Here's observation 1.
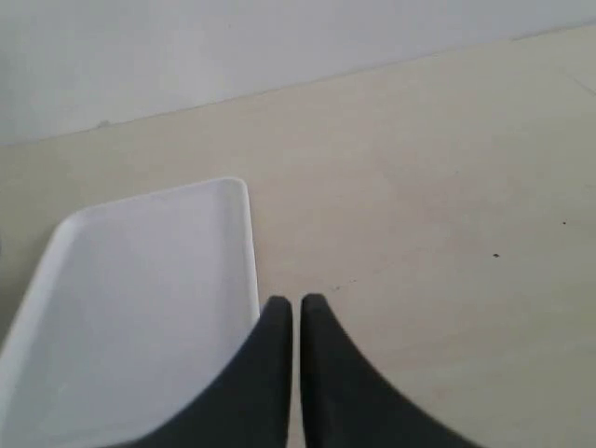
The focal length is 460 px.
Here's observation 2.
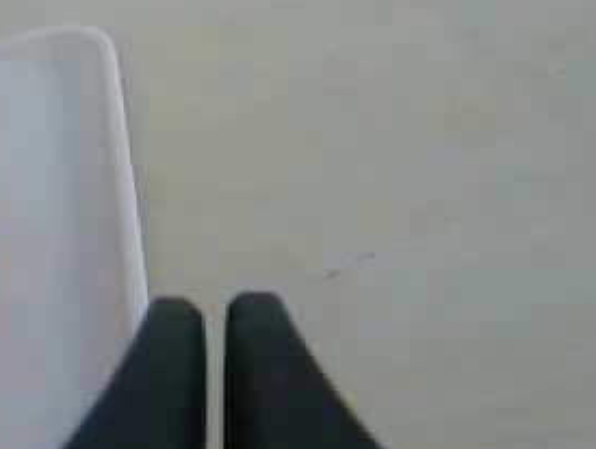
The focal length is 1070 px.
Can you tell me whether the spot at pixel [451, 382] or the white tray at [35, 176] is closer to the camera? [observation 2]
the spot at pixel [451, 382]
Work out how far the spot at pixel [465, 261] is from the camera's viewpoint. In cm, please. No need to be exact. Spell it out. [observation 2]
thirty-five centimetres
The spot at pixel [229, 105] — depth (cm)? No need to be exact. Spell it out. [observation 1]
sixty-seven centimetres
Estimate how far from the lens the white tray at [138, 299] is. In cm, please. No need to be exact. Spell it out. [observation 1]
thirty-eight centimetres
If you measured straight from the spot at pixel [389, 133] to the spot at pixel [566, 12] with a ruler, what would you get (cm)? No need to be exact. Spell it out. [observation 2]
ten centimetres
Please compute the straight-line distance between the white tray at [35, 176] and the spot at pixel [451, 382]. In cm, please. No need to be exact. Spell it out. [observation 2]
nineteen centimetres
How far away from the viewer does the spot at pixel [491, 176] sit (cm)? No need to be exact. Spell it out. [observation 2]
thirty-eight centimetres
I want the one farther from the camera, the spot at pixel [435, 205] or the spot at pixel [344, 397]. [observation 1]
the spot at pixel [435, 205]
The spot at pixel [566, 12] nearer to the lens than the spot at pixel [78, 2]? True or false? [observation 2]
true
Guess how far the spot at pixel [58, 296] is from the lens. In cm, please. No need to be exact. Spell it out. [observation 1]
forty centimetres
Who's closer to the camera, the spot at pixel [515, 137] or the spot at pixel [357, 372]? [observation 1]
the spot at pixel [357, 372]
